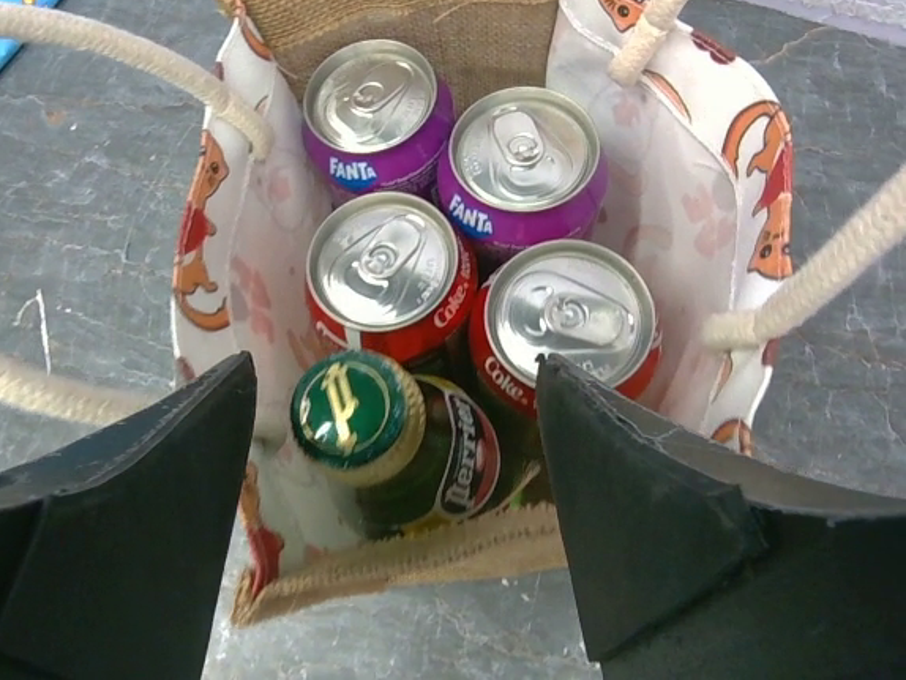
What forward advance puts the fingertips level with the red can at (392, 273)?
roughly 6.3 centimetres
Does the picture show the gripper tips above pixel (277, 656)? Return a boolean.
true
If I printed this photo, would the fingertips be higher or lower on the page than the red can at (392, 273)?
lower
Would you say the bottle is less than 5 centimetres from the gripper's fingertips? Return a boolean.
true
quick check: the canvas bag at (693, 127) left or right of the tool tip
right
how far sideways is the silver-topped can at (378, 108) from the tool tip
left: 0.7 centimetres
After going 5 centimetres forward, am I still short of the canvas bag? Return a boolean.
true
